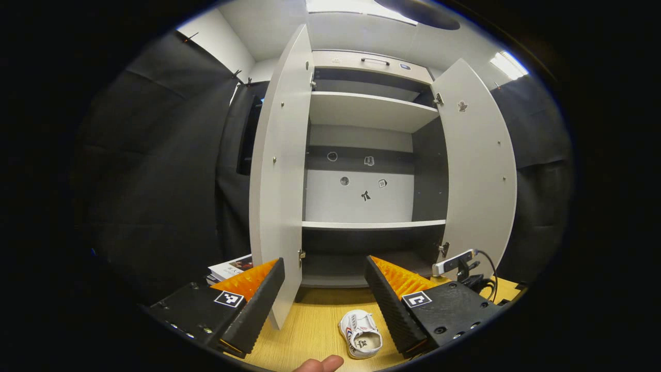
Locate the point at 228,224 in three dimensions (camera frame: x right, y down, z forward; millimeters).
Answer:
(-600, 242, 829)

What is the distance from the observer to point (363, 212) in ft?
2.25

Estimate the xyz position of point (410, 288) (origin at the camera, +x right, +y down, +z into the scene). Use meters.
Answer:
(0.055, 0.077, 0.082)

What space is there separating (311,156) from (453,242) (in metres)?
0.63

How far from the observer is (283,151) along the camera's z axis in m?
0.24

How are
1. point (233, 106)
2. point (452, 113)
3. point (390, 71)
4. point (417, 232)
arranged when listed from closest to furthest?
point (452, 113), point (390, 71), point (417, 232), point (233, 106)

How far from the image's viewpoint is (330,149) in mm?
672

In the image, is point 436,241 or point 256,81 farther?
point 256,81

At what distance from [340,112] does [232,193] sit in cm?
74.1

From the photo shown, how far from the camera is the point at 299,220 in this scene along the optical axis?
381 mm

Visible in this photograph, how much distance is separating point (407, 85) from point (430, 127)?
0.716ft

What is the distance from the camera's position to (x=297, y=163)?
1.143ft

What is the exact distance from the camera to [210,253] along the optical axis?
2.211 ft

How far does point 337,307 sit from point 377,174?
596 millimetres

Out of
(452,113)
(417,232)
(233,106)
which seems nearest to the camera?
(452,113)

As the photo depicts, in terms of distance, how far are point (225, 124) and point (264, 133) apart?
0.99 metres

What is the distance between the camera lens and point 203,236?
0.65 m

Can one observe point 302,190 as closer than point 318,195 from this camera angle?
Yes

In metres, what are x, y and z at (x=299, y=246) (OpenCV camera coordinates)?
(-0.074, 0.161, 0.375)

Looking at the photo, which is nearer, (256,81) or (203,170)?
(203,170)

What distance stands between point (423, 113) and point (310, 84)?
0.40 metres

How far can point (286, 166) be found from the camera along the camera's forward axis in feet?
0.89

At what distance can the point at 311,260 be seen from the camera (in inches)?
21.29
